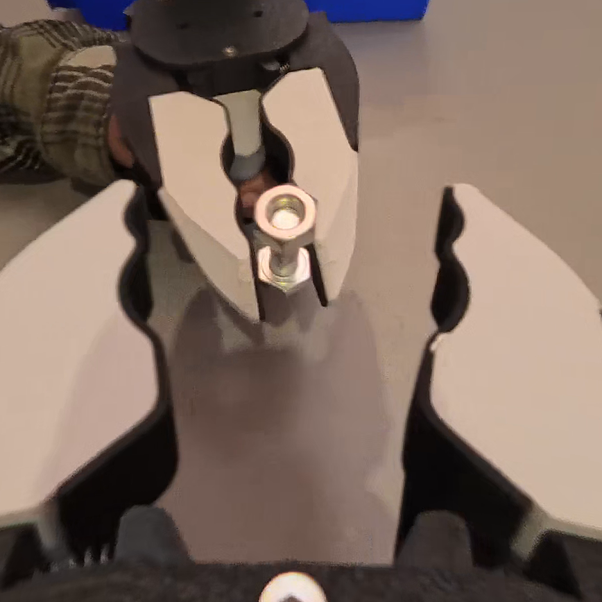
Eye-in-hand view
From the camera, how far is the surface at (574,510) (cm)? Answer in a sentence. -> From the viewpoint of this photo, the surface at (574,510) is 6.6 centimetres away.
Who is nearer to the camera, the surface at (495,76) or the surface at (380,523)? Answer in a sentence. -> The nearer to the camera, of the surface at (495,76) and the surface at (380,523), is the surface at (380,523).
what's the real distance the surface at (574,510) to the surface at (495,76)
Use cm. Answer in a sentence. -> The vector from the surface at (574,510) to the surface at (495,76) has a length of 39.1 centimetres.
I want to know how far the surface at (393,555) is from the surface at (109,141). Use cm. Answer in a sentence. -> Measured point to point, the surface at (393,555) and the surface at (109,141) are 23.8 centimetres apart.
